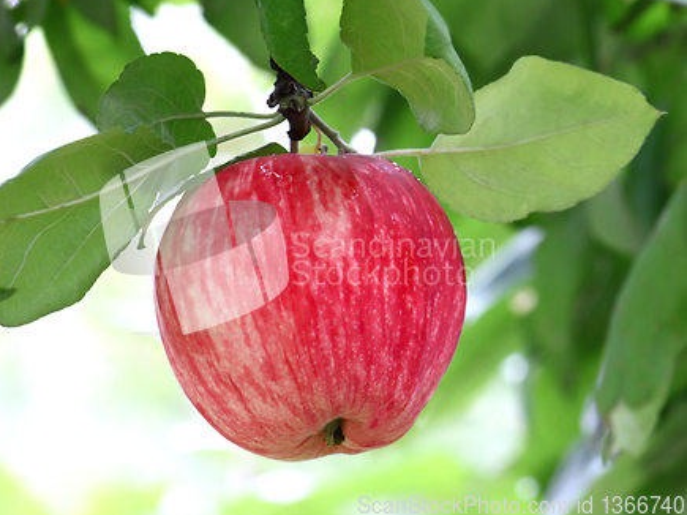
the green leaf located at (539, 142) len: 5.7 centimetres.
the red apple grasp width: 7.5 centimetres.
required jaw opening for the green leaf located at (539, 142): 3.5 centimetres.
the green leaf located at (539, 142) depth value: 26.6 centimetres.
distance from camera to the red apple: 24.9 centimetres.
